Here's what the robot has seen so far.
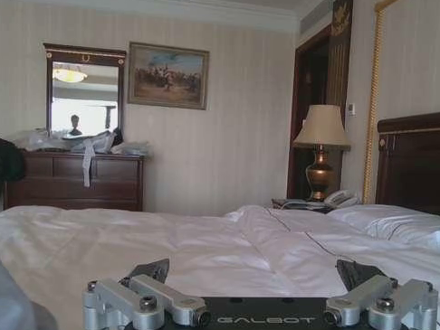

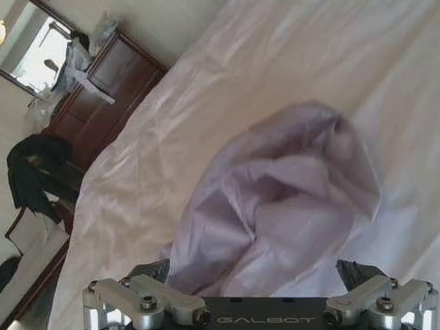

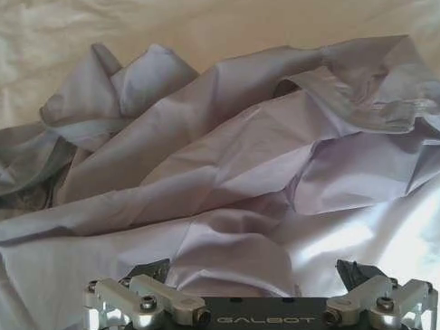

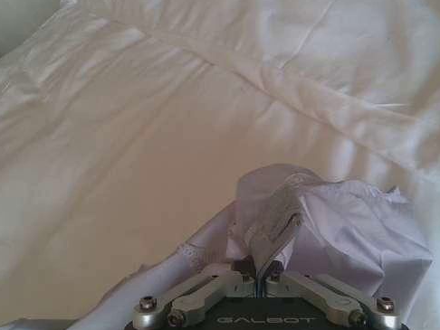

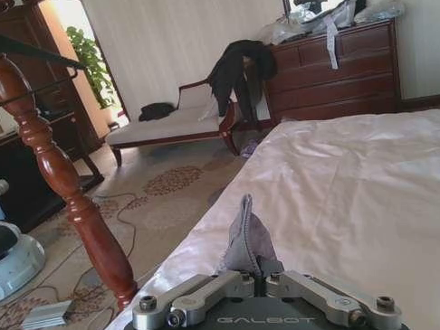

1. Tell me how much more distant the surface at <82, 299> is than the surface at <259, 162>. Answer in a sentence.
The depth of the surface at <82, 299> exceeds that of the surface at <259, 162> by 0.54 m.
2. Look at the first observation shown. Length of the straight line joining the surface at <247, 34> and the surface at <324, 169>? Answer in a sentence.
A string stretched from the surface at <247, 34> to the surface at <324, 169> would measure 1.98 m.
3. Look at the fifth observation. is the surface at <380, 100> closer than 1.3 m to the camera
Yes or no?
no
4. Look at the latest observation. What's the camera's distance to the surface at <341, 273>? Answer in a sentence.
The camera is separated from the surface at <341, 273> by 0.78 m.
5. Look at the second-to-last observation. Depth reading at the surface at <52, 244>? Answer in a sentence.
The camera is separated from the surface at <52, 244> by 0.51 m.
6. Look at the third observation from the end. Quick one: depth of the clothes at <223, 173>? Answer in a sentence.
The camera sees the clothes at <223, 173> at a depth of 0.32 m.
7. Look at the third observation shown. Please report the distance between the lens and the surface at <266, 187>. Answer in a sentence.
In camera coordinates, the surface at <266, 187> has a depth of 0.33 m.
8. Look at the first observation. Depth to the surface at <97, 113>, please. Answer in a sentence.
Relative to the camera, the surface at <97, 113> sits at a depth of 3.62 m.
